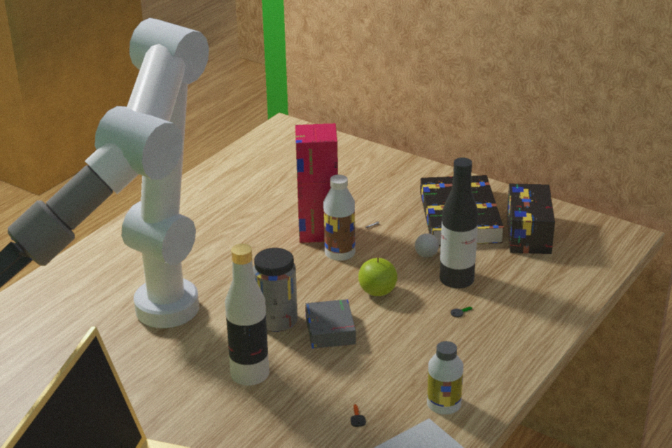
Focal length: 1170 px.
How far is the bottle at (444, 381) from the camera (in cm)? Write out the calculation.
Actual size ≈ 11.3 cm
Endpoints: (444, 414), (446, 341)
Size in pixels = √((446 − 444)² + (414 − 341)²) = 73 px
Distance = focal length × actual size / size in pixels = 1170 × 11.3 / 73 = 181.1 cm
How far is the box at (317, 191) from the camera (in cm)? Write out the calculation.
Actual size ≈ 21.8 cm
Endpoints: (315, 123), (320, 242)
Size in pixels = √((320 − 315)² + (242 − 123)²) = 119 px
Distance = focal length × actual size / size in pixels = 1170 × 21.8 / 119 = 214.3 cm
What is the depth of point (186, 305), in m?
1.903
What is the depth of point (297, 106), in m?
2.577
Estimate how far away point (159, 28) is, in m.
1.728
